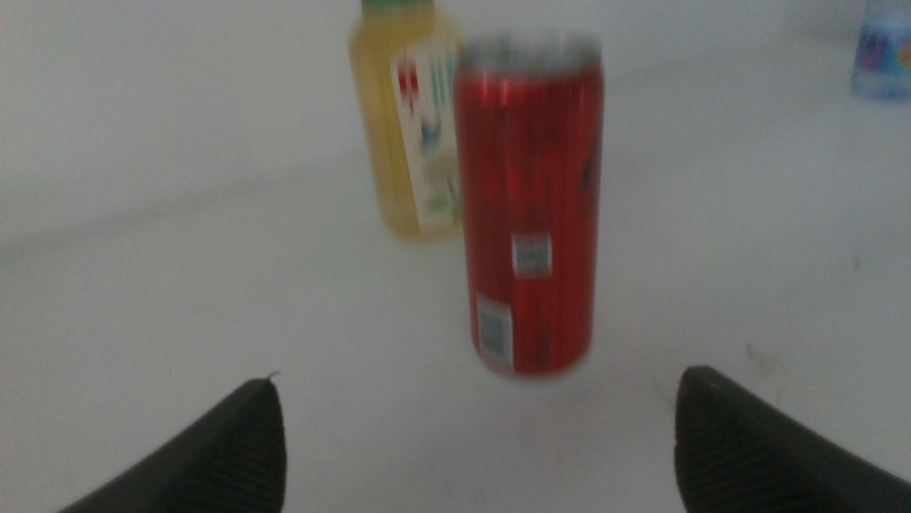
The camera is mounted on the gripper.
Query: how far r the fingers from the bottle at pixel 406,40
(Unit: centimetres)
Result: approx. 27.8 centimeters
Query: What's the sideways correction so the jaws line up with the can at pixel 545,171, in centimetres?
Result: right by 2.7 centimeters
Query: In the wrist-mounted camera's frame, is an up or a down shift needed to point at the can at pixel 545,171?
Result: up
